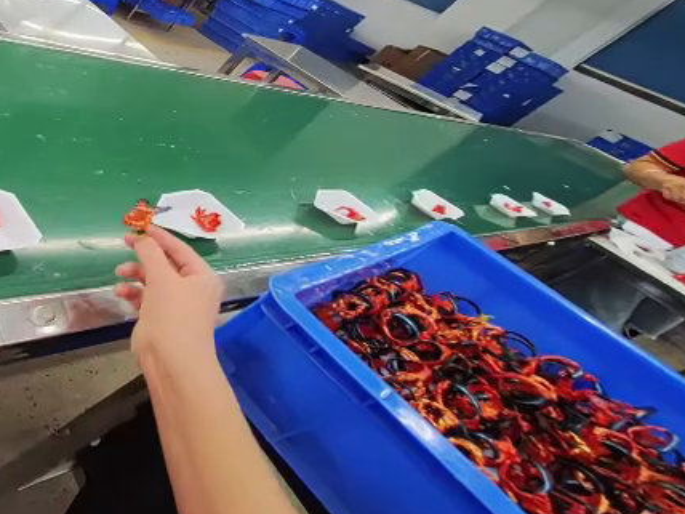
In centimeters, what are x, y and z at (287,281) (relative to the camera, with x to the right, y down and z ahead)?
(-3.6, 2.6, 41.8)

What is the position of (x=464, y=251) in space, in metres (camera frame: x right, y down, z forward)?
(0.133, -0.017, 0.783)

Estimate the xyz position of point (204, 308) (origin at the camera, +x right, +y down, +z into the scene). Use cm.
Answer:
(-8.5, 5.2, 37.1)

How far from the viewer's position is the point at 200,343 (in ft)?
1.164

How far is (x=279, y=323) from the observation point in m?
0.407

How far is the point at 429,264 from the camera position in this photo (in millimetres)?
796

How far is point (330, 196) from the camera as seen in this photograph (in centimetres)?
88.1

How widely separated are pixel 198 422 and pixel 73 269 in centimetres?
18.5

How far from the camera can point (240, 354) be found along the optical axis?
1.465 ft

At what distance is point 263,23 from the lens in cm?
423.1

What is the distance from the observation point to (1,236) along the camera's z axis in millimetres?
371

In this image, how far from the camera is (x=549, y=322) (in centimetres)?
78.5

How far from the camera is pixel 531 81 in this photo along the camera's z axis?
29.801 ft
